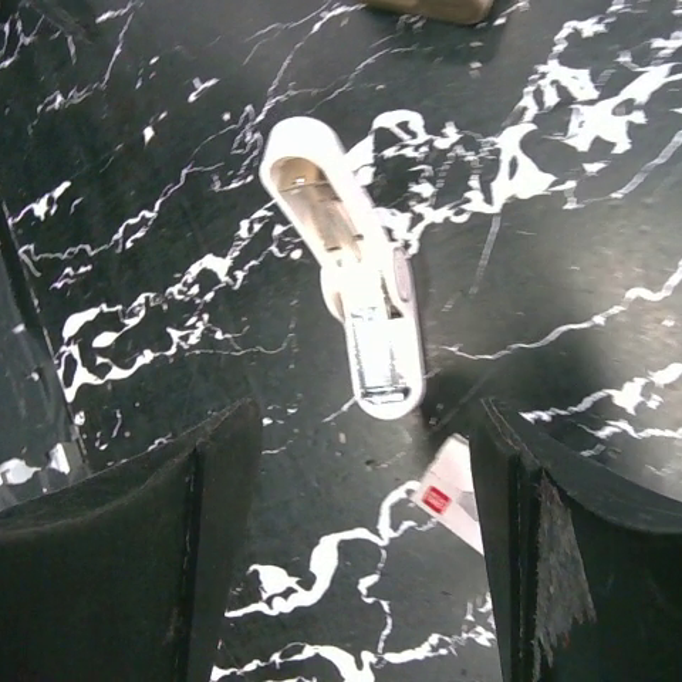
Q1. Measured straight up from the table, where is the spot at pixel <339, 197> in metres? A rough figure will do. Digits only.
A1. 0.05

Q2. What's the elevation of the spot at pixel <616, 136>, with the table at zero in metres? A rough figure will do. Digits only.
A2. 0.00

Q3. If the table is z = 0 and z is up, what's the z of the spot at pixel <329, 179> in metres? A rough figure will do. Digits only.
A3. 0.06

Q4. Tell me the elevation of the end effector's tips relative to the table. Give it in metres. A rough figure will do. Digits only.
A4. 0.07

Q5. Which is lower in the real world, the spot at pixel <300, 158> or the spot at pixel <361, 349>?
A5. spot at pixel <361, 349>

